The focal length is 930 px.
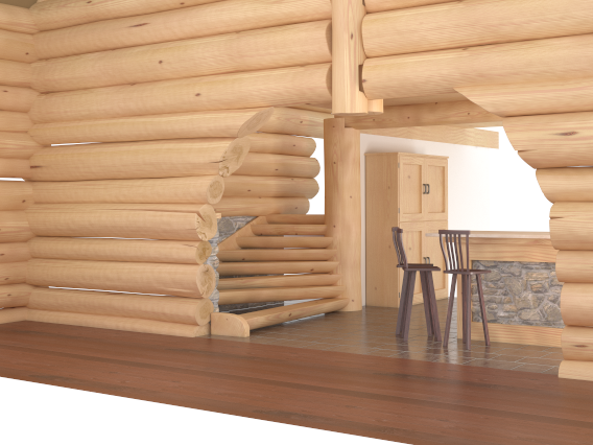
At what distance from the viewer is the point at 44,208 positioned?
1279 centimetres

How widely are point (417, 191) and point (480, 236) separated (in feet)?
13.8

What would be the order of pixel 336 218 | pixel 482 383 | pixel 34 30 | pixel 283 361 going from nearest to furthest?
pixel 482 383 < pixel 283 361 < pixel 34 30 < pixel 336 218

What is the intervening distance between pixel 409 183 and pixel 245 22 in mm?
4867

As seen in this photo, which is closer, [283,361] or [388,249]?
[283,361]

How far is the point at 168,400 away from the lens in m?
7.66

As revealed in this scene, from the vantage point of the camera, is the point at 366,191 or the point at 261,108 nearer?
the point at 261,108

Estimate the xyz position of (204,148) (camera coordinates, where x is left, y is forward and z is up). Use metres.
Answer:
(1.13, 11.29, 0.90)

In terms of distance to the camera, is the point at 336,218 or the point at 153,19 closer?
the point at 153,19

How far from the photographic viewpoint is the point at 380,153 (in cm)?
1450

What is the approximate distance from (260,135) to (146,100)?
308 cm

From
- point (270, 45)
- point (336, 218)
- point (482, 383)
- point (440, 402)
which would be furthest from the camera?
point (336, 218)

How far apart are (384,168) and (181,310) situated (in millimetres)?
4603

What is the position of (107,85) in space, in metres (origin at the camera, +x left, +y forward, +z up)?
(2.53, 12.24, 1.83)

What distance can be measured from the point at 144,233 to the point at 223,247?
2245 millimetres

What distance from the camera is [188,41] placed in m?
11.3

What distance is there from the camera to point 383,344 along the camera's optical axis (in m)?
10.7

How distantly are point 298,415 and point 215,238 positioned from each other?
15.7 feet

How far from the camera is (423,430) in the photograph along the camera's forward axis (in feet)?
21.9

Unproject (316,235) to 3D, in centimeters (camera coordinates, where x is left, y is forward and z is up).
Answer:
(-31, 1423, -20)

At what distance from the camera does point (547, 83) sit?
8880mm

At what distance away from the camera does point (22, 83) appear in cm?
1278

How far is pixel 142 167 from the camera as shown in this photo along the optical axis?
38.8ft
